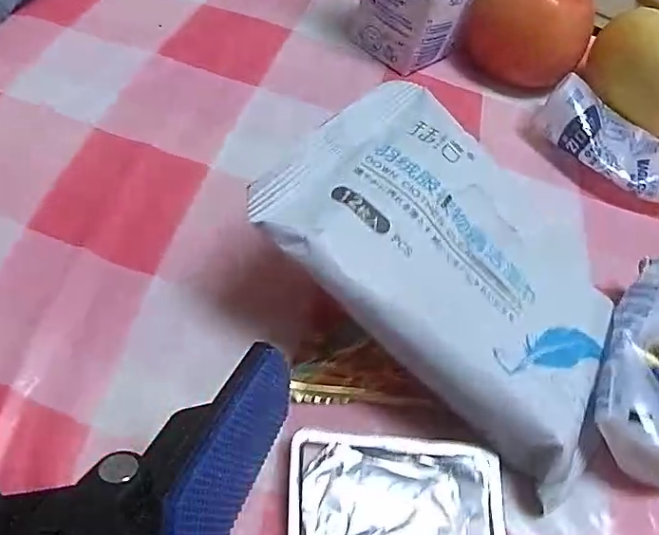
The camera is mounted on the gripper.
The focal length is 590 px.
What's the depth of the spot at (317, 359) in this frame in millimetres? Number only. 182
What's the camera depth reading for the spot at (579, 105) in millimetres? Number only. 261
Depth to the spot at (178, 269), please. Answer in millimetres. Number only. 199
